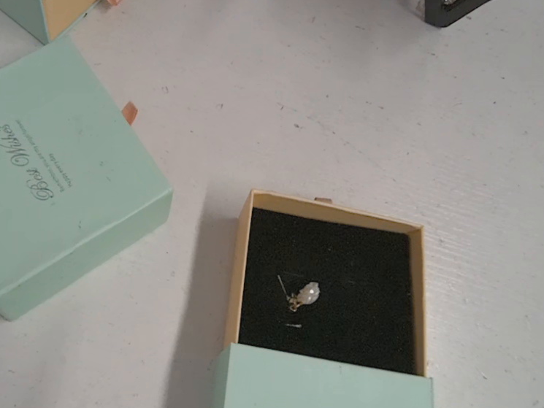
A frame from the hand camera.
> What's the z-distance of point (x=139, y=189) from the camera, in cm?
20.7 centimeters
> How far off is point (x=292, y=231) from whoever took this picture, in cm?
24.7 centimeters
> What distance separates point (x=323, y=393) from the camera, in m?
0.208 meters
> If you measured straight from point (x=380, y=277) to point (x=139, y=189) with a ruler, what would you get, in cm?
12.3 centimeters
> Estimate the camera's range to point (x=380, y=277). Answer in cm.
25.5 centimeters
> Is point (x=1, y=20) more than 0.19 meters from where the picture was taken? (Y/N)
Y
